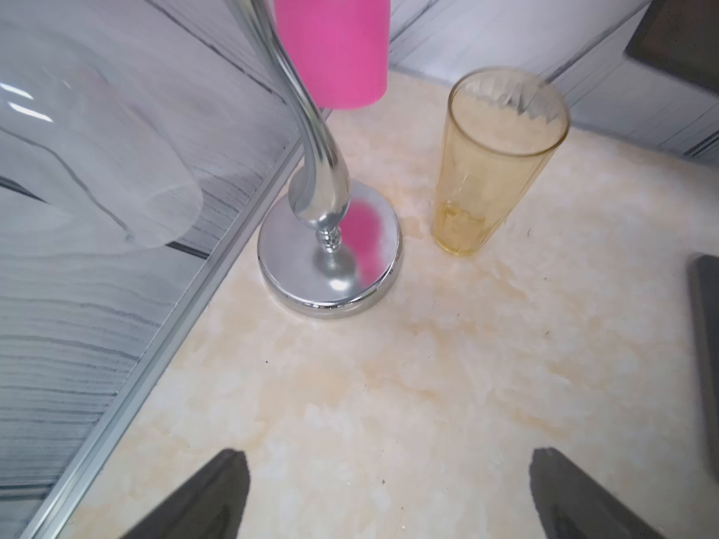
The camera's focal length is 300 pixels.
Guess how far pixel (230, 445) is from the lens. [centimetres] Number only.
24.5

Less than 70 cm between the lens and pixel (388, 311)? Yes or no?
yes

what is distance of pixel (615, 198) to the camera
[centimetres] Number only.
32.8

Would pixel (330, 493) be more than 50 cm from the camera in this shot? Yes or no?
no

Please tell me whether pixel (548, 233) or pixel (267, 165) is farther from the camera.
pixel (267, 165)

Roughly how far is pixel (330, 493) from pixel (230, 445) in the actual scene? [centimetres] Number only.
8.8

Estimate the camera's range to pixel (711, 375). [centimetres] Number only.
23.8

